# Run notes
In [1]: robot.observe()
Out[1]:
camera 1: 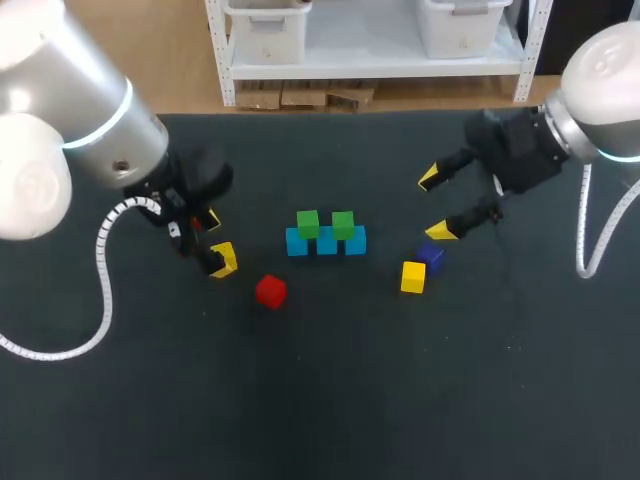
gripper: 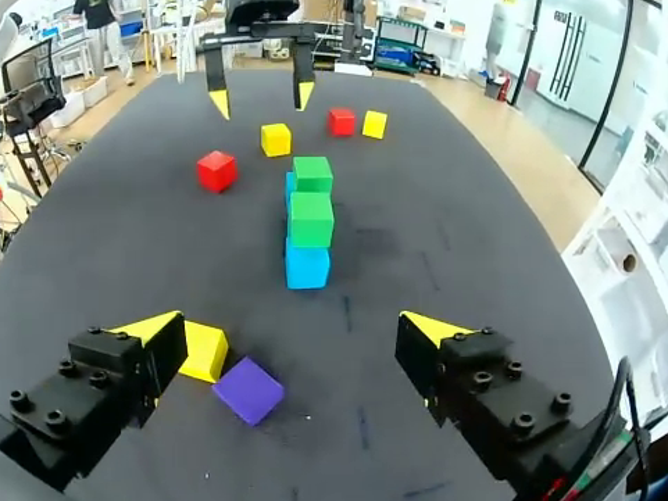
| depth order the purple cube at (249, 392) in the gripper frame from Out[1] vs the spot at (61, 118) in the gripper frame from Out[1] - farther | the spot at (61, 118) in the gripper frame from Out[1] |
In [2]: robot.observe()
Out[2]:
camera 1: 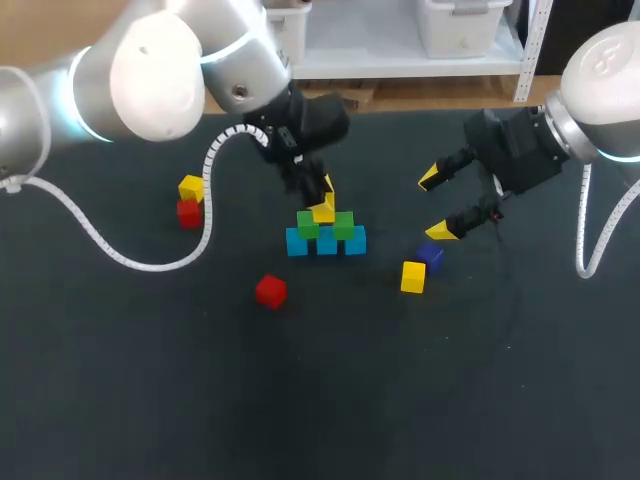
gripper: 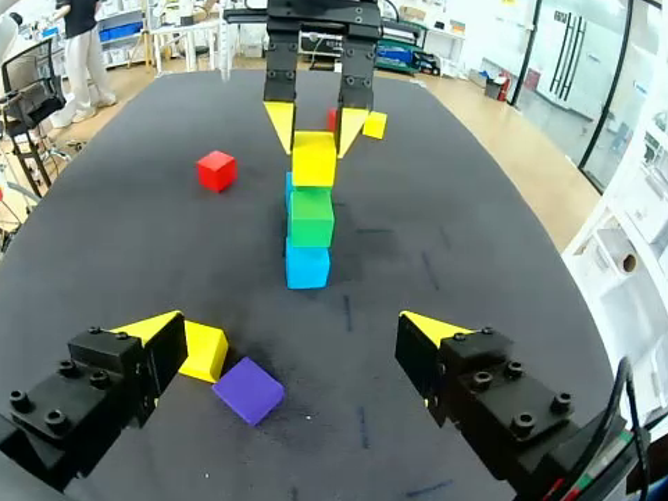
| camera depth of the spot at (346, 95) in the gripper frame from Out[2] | 175 millimeters |
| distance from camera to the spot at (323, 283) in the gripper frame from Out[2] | 229 millimeters |
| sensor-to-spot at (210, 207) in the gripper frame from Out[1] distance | 276 millimeters |
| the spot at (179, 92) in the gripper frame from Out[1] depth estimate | 470 millimeters |
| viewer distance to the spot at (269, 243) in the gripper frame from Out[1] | 257 millimeters |
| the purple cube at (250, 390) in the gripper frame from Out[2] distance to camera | 147 millimeters |
